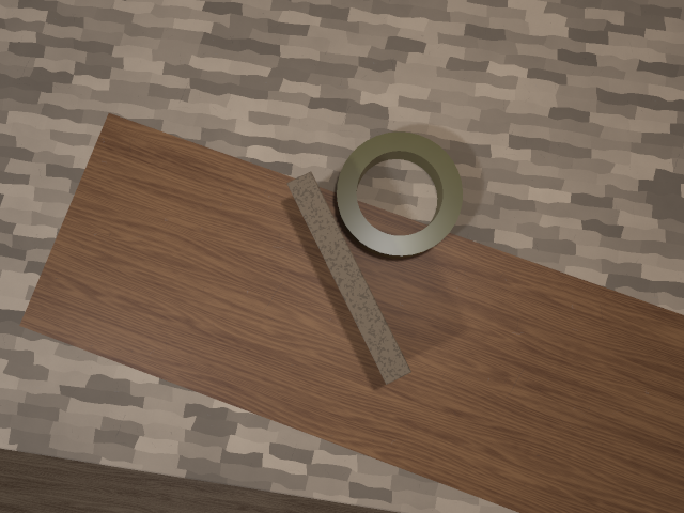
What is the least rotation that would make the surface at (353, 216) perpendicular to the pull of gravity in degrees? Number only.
0
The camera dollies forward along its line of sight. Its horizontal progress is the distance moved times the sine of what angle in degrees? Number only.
5
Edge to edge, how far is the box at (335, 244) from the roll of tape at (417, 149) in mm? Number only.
8
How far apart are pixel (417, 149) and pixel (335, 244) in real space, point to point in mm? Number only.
120
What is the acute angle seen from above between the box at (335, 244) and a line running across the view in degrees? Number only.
64
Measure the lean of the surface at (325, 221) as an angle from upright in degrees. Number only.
90
